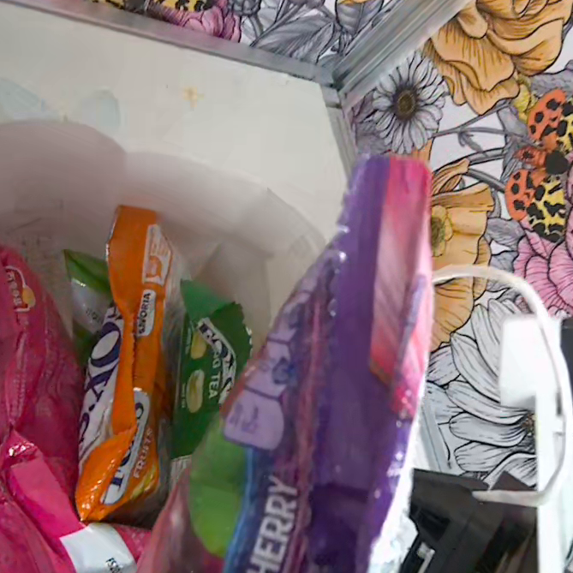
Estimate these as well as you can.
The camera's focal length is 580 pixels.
Q1. The packet @ (127, 368) width, in cm? Leave out the unit.
A1. 3.5

Q2. Along the viewing direction, how far away is the packet @ (127, 368), in cm? Leave out the unit.
A2. 24.0

